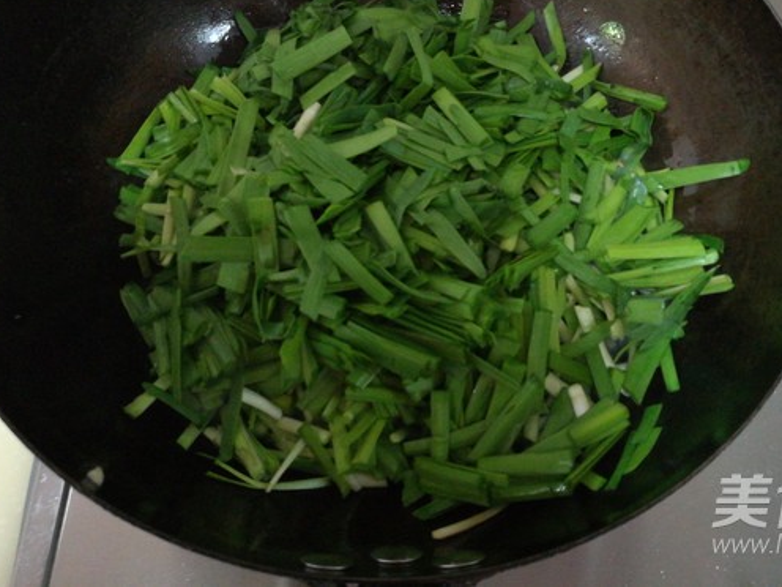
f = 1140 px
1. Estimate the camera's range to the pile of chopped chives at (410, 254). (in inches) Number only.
18.1
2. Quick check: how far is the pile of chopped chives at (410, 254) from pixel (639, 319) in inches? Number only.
3.9
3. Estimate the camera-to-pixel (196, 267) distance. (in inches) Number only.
18.5
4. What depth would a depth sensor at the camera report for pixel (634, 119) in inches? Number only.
20.0
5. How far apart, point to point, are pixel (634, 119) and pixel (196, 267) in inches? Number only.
7.9
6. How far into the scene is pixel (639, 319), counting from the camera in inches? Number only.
18.7
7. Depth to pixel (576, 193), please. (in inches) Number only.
19.4
